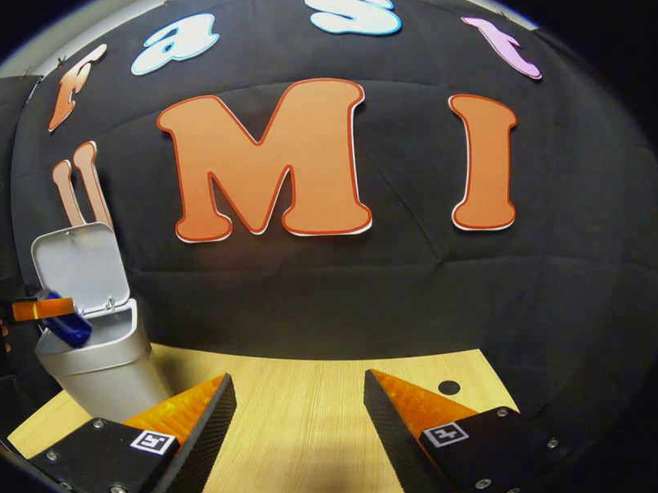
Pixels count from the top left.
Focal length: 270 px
What's the front-to-back distance from the spot at pixel <419, 396> to the spot at pixel <415, 164>, relative to the camera?

374 mm behind.

Quick check: how far is the spot at pixel <419, 310> from the spot at pixel <286, 463>?

Best guess: 493 mm.

please estimate depth for the spot at pixel <419, 310>

Somewhere near 599 mm.

Tell me the distance from the camera to the spot at pixel <318, 363>.

Estimated at 657 mm.

Please tell me the depth of the spot at pixel <307, 94> as seen from the camera.

415 mm.

Checking: how far is the spot at pixel <286, 463> from my camera right now?

The spot at pixel <286, 463> sits about 321 mm away.

